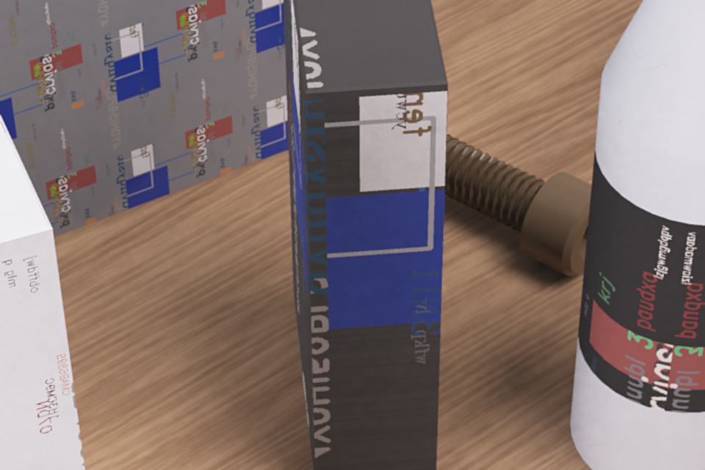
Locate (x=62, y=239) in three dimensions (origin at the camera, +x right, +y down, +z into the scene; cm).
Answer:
(-10.0, 0.1, 76.5)

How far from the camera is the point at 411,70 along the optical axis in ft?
1.897

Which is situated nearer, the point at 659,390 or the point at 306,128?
the point at 306,128

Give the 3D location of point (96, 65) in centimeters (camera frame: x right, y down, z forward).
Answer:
(-8.4, -5.5, 72.7)

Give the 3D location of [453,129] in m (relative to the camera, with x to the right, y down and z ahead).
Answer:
(0.037, -0.038, 0.806)

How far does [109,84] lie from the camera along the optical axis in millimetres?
735

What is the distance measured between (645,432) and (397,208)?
115 mm

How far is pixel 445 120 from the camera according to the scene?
584mm

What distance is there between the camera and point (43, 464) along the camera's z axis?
1.695ft

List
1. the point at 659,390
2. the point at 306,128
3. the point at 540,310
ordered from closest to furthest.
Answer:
the point at 306,128 → the point at 659,390 → the point at 540,310

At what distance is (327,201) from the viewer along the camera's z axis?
59.9 centimetres

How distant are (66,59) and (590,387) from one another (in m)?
0.200

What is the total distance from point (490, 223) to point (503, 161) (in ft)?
0.078

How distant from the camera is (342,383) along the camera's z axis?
64.9 cm

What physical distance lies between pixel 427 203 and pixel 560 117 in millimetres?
218

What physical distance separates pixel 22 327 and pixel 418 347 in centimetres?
18.1

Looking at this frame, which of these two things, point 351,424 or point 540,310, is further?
point 540,310

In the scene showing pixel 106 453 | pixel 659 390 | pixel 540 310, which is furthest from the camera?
pixel 540 310

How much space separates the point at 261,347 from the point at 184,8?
114 millimetres

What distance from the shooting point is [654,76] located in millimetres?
584

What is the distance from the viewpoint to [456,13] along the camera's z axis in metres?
0.856

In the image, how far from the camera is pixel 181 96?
755mm
